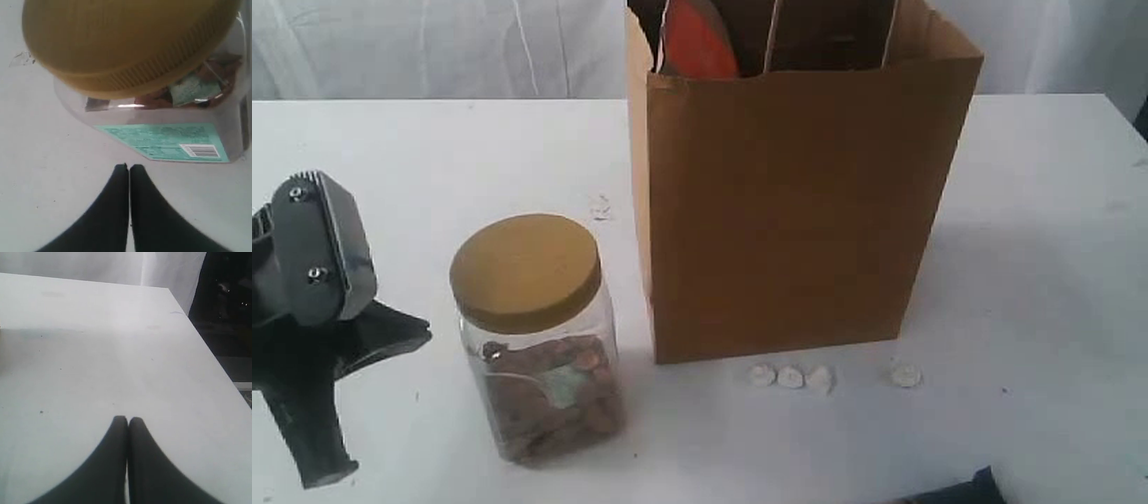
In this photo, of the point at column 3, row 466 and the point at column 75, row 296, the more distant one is the point at column 75, row 296.
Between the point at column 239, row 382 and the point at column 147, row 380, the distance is 130 centimetres.
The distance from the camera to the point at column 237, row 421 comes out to 34 centimetres.
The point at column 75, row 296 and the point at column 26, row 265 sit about 23 centimetres from each other.
